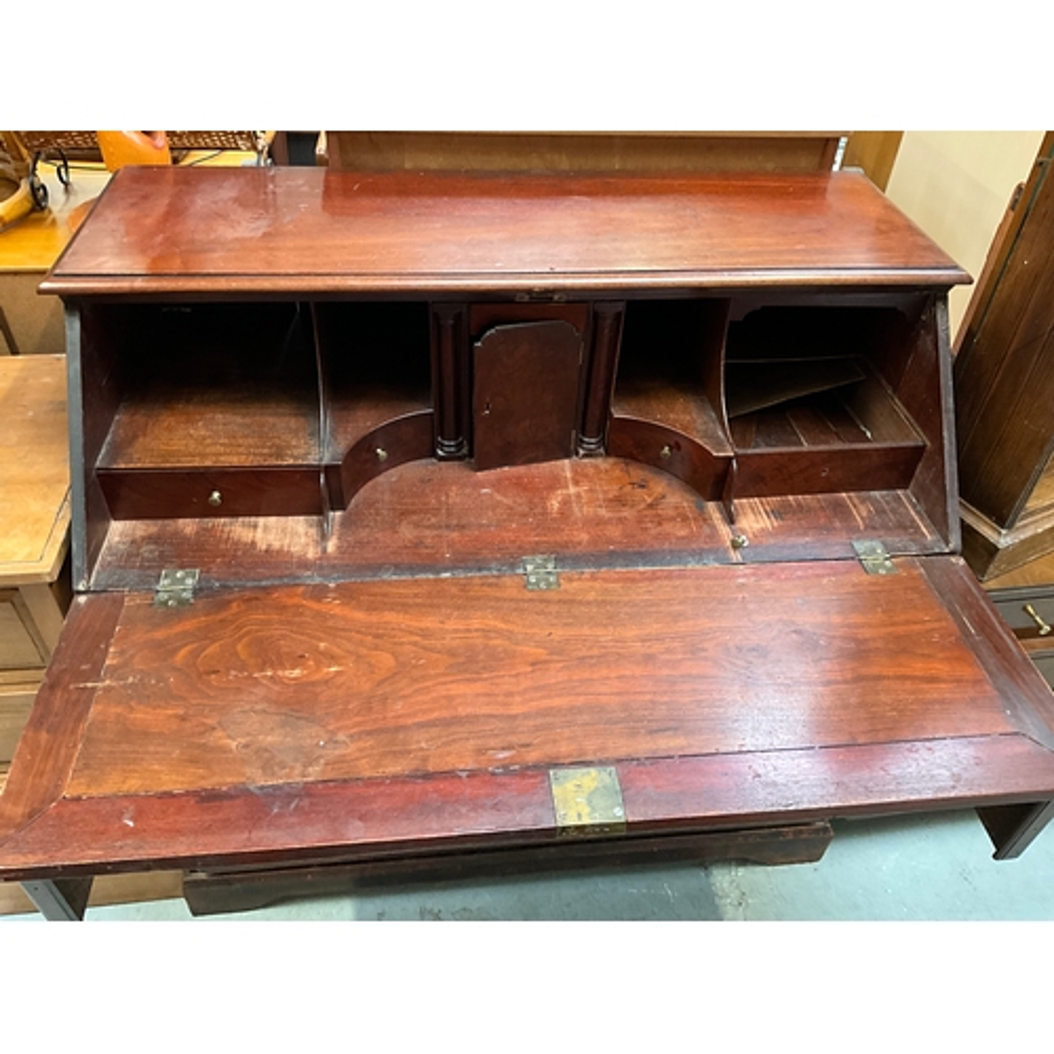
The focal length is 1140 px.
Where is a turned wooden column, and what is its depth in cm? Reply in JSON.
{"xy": [601, 376], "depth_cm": 140.6}
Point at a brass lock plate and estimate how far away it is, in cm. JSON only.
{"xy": [587, 802], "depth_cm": 114.8}
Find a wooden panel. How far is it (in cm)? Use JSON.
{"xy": [521, 673], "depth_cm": 124.3}
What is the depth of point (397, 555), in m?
1.347
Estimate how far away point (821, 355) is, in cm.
154.9
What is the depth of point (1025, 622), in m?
1.678
